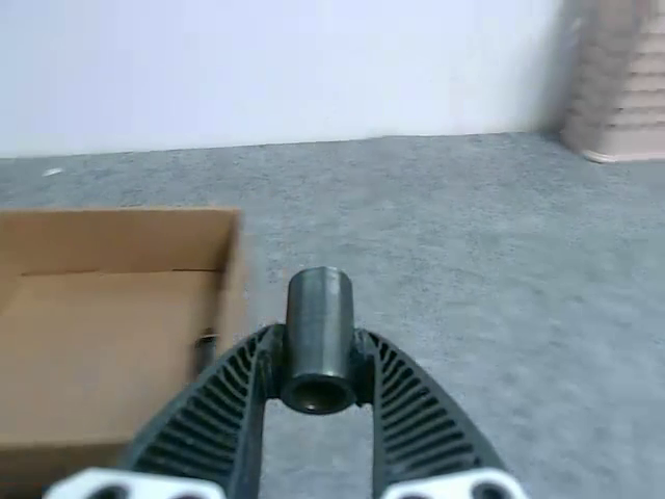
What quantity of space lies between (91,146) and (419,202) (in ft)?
0.999

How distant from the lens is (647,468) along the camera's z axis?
0.733ft

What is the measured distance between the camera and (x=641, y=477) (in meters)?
0.220

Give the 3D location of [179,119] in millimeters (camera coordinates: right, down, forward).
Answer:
(-152, -120, 431)

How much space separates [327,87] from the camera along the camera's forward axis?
0.434 metres

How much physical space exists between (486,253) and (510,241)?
25 millimetres

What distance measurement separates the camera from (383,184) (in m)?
0.408

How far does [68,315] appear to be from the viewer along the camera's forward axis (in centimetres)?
28.5

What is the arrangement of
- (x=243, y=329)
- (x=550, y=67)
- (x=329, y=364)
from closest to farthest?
(x=329, y=364), (x=243, y=329), (x=550, y=67)

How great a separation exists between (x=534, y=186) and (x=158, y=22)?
1.122ft

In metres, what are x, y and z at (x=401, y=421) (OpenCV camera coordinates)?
(0.011, 0.034, 0.092)

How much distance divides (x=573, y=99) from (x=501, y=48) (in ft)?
0.326

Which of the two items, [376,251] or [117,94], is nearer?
[376,251]

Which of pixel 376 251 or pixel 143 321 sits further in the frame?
pixel 376 251

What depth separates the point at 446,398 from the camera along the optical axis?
9.6 centimetres

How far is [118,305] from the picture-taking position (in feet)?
0.962

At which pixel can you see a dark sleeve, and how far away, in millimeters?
(319, 331), 116 millimeters

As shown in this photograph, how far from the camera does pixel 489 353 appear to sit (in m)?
0.273
